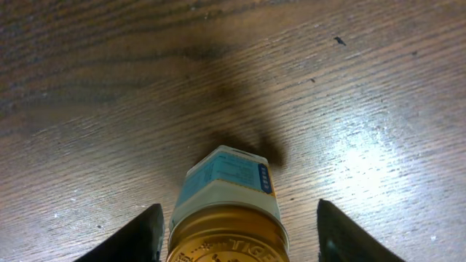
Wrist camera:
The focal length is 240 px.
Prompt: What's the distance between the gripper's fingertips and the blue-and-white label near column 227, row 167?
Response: about 2.0 cm

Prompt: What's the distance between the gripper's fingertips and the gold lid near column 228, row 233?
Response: about 2.5 cm

